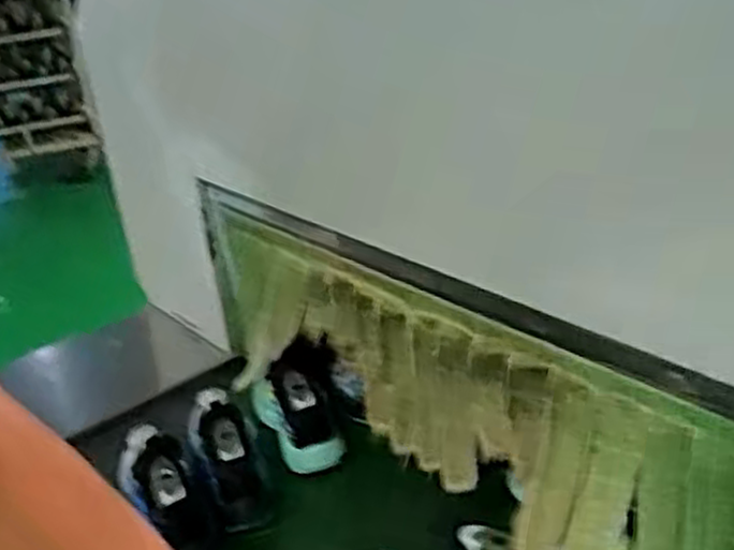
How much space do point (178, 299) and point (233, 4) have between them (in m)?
0.476

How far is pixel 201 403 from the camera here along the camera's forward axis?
909mm

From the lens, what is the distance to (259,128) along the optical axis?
904mm

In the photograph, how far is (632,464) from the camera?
633 millimetres

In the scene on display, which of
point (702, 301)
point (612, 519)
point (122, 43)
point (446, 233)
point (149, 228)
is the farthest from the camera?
point (149, 228)

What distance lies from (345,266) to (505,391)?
219 millimetres

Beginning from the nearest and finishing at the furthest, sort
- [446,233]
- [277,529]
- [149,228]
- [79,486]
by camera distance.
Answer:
[79,486] → [446,233] → [277,529] → [149,228]

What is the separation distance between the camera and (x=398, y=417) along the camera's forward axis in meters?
0.855

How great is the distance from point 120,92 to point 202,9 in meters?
0.195

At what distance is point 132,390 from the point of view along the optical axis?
1270 millimetres

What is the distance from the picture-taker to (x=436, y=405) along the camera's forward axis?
0.807 metres

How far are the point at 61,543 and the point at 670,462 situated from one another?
42.3 cm

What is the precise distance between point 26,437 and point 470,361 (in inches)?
16.96

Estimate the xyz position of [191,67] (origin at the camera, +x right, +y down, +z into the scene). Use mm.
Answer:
(-200, -237, 944)

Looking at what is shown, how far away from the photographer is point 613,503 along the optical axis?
65.3 centimetres

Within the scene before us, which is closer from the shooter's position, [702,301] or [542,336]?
[702,301]

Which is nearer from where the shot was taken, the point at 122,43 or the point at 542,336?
the point at 542,336

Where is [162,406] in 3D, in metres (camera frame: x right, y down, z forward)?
(-0.273, 0.176, 1.099)

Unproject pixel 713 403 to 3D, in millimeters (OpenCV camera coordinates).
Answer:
(233, 87, 559)

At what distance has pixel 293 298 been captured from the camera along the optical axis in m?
0.942

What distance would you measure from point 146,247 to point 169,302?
0.287 feet

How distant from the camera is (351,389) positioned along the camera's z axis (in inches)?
38.40

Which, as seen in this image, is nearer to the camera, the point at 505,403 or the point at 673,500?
the point at 673,500
